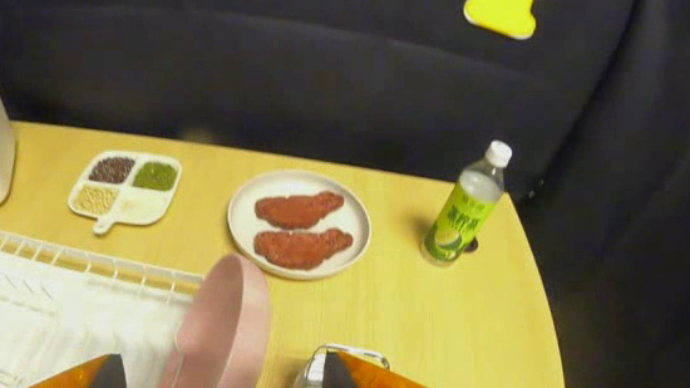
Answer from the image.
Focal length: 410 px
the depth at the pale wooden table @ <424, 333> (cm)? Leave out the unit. 47.8
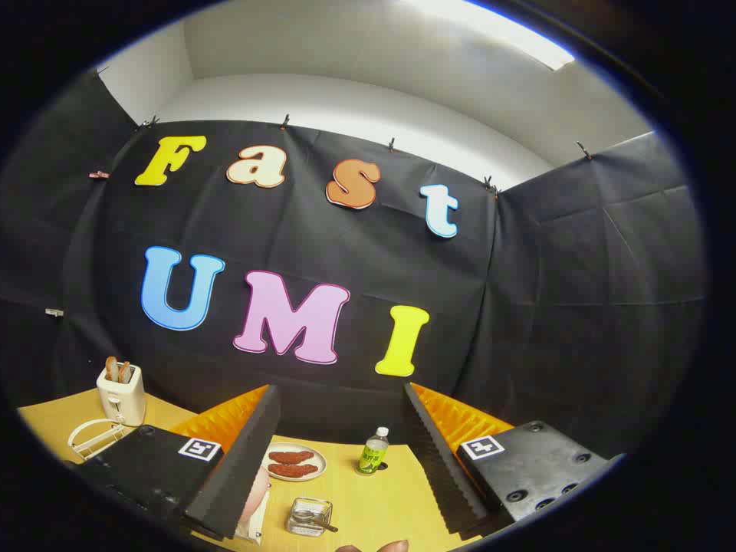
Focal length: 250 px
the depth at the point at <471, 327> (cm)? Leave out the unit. 97.5
